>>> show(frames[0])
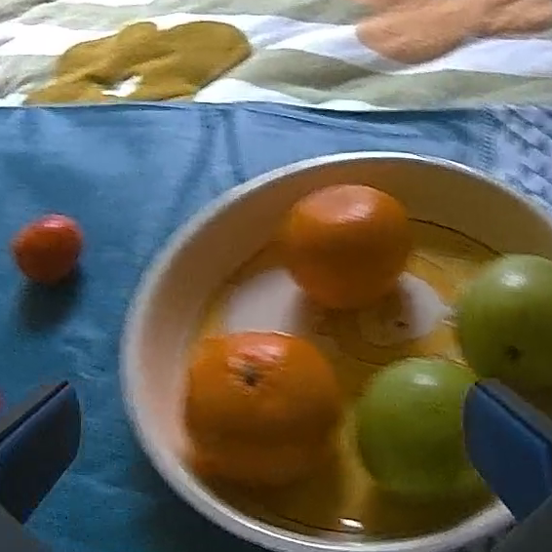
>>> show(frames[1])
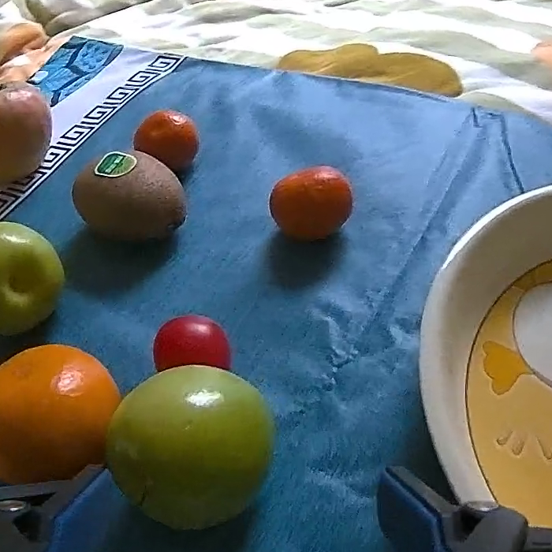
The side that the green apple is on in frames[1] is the left.
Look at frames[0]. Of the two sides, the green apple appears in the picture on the right.
